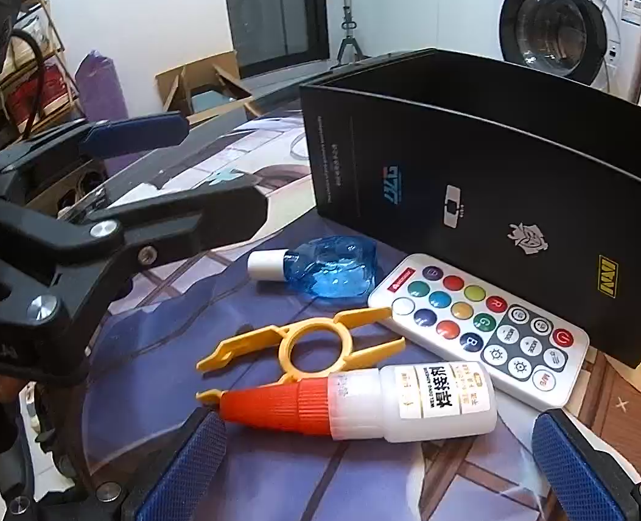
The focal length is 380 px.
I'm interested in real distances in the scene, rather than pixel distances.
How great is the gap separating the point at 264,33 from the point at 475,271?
2.316m

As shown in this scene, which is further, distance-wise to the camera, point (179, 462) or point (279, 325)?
point (279, 325)

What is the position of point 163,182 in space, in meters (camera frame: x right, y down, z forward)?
(-0.127, -0.064, 0.277)

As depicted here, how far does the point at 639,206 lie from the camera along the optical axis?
81 mm

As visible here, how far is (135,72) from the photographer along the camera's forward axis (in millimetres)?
1190

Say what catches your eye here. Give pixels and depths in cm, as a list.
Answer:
- black open box (515, 192): 11.4 cm
- red nozzle (291, 407): 10.7 cm
- white cap (267, 266): 16.1 cm

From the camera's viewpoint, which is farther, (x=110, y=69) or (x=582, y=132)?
(x=110, y=69)

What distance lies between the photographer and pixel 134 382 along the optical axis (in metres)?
0.140

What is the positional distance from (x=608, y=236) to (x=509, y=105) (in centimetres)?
13.7

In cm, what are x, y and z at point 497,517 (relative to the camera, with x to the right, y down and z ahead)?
(5.0, 7.5, 8.2)

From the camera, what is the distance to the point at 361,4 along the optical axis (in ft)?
6.090

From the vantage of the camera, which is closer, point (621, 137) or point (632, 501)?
point (632, 501)

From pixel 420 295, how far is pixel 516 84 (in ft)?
0.493

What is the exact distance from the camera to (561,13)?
0.888 m

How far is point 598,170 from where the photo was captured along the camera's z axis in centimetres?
8.7

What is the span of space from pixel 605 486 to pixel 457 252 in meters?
0.109

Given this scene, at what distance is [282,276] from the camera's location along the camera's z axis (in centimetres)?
16.0

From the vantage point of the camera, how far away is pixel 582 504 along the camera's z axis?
5.8 cm
